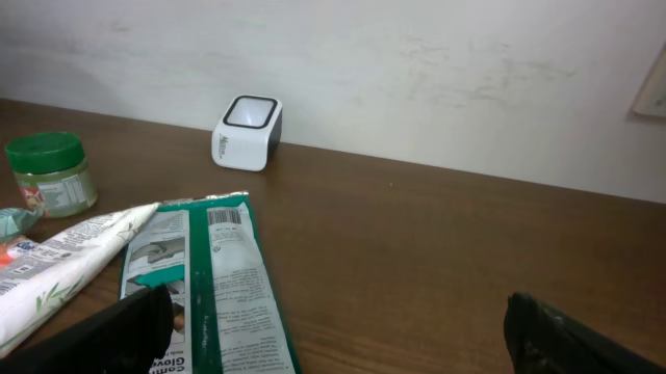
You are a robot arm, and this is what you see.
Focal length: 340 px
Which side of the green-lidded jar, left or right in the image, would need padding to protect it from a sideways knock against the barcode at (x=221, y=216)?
Right
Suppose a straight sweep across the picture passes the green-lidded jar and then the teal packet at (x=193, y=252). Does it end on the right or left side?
Right
